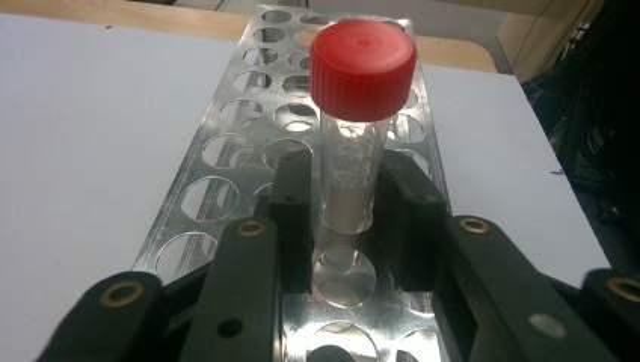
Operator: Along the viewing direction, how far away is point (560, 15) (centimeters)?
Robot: 124.4 centimeters
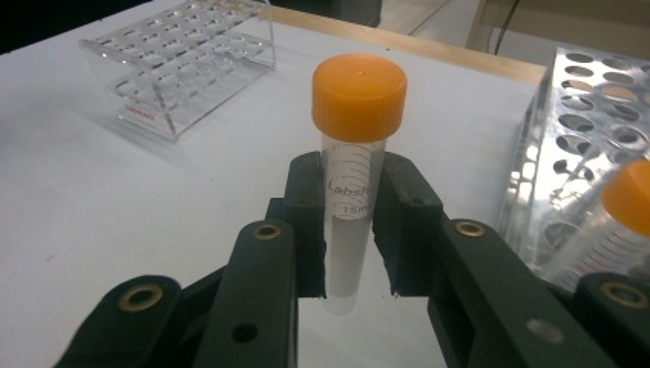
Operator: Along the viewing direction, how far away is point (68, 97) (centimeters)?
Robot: 34.1 centimeters
